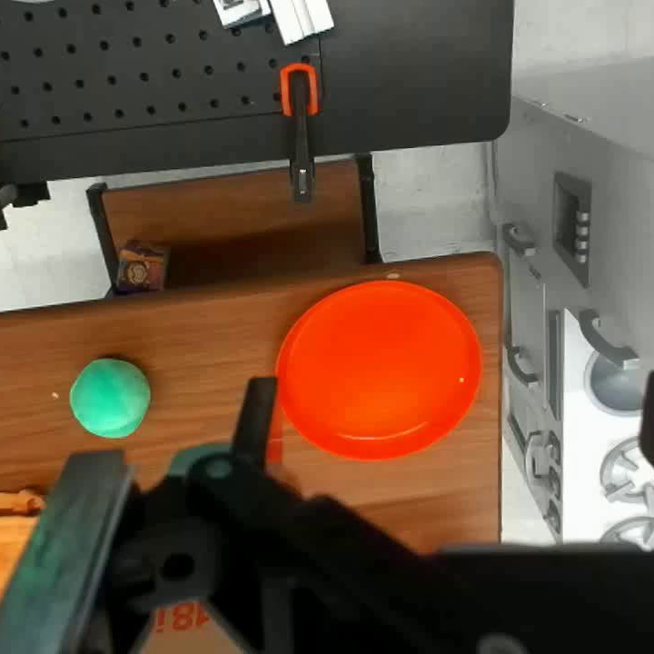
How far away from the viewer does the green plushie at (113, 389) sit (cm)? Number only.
53.9
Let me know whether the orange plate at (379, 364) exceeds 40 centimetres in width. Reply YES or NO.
NO
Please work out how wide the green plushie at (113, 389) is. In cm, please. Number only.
6.3
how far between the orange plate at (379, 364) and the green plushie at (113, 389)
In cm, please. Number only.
23.0
